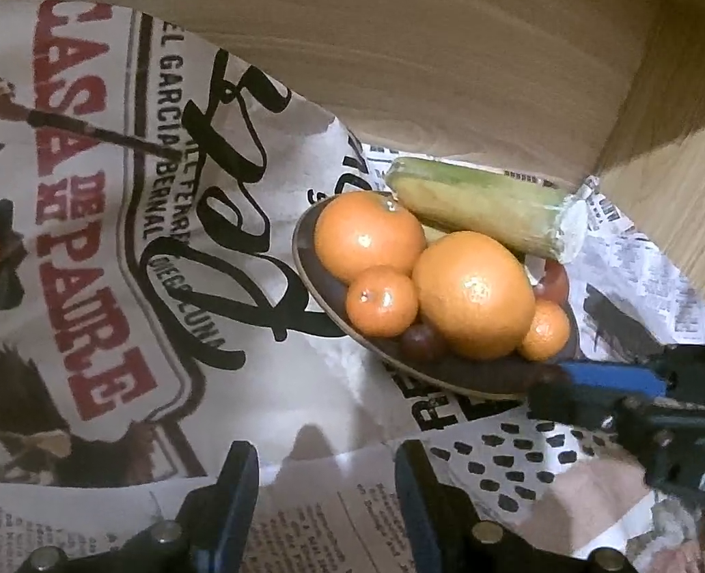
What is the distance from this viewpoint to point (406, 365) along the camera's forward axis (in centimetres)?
18.8

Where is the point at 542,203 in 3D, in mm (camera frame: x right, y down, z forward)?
(89, -41, 180)

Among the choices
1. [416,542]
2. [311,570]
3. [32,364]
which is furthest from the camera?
[32,364]

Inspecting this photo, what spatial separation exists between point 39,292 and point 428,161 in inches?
8.90

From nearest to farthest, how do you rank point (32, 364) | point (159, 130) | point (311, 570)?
point (311, 570), point (32, 364), point (159, 130)

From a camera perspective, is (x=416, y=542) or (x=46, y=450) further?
(x=46, y=450)

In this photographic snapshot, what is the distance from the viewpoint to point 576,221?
182 millimetres

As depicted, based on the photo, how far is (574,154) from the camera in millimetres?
456

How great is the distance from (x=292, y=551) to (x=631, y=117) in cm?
56.4

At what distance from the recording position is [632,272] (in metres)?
0.425

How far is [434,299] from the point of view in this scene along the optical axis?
0.632 feet

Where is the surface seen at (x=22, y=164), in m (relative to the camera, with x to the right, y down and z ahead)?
(-0.162, -0.068, 0.156)

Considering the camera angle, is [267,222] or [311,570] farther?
[267,222]

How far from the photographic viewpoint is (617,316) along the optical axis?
32.9 centimetres

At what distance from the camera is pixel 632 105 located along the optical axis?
406mm

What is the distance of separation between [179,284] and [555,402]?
19.5 centimetres

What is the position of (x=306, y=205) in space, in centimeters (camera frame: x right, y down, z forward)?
(-3.3, -6.0, 30.5)

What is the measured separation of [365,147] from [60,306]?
286 mm

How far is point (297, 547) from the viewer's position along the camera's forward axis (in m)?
0.127

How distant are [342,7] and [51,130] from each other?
23.3 cm

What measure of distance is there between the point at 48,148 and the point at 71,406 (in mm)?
127

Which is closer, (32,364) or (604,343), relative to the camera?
(32,364)

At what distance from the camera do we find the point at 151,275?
216mm
